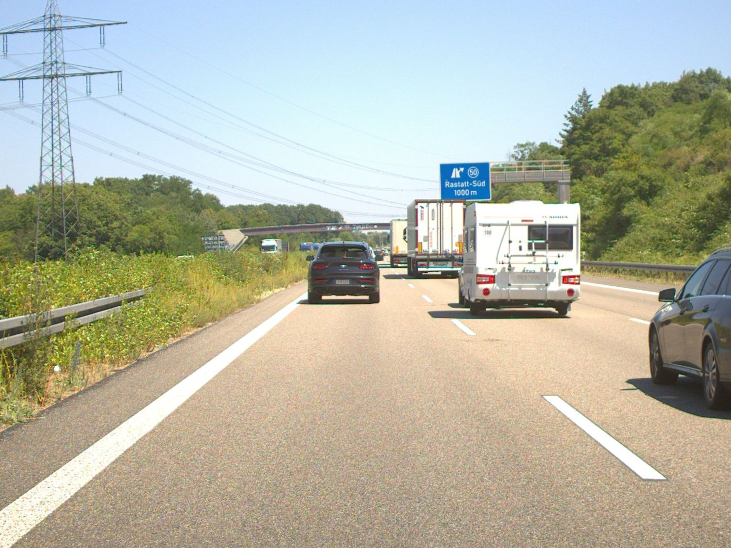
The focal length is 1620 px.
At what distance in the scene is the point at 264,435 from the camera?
518 inches

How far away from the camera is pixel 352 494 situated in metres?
10.1

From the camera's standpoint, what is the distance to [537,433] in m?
13.2

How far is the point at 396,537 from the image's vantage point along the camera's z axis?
8488 millimetres

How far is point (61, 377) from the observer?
15990 mm

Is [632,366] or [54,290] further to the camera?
[632,366]

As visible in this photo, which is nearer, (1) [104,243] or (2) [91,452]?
(2) [91,452]

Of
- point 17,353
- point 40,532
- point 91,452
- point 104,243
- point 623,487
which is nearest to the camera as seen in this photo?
point 40,532

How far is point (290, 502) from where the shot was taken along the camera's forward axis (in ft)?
31.8

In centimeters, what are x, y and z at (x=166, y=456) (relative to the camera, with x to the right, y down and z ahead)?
(-146, 133, 1192)

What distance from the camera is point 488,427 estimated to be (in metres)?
13.7

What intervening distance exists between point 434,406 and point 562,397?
1.55 meters

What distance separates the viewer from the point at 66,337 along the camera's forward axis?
19759 millimetres

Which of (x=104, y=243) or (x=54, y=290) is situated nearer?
(x=54, y=290)

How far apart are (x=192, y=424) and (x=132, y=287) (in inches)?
480

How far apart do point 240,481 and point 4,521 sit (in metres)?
1.92

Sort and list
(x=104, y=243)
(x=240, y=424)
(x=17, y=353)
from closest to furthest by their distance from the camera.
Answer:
1. (x=240, y=424)
2. (x=17, y=353)
3. (x=104, y=243)

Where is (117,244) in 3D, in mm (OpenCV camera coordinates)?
(-4480, -529, 29315)

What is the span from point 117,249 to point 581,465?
19.0 meters

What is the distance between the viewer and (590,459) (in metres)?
11.7

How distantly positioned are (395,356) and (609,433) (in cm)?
931

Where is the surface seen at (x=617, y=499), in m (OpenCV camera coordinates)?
(1.51, 1.35, 9.76)

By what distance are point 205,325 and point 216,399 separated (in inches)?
545
